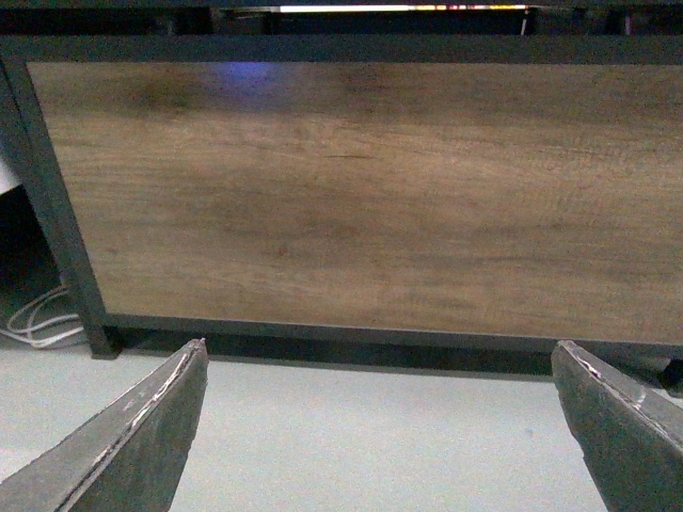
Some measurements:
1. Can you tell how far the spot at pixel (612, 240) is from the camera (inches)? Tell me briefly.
The estimated depth of the spot at pixel (612, 240) from the camera is 22.4 inches.
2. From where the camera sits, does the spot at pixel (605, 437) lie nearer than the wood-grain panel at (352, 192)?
Yes.
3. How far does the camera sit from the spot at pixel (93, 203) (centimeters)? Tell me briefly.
The spot at pixel (93, 203) lies at roughly 59.9 centimeters from the camera.
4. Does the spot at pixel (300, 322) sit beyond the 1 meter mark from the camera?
No.
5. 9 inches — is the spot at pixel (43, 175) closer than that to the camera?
No.
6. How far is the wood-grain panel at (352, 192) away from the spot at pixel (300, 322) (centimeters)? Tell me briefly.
Straight-line distance, the wood-grain panel at (352, 192) to the spot at pixel (300, 322): 25.0 centimeters.
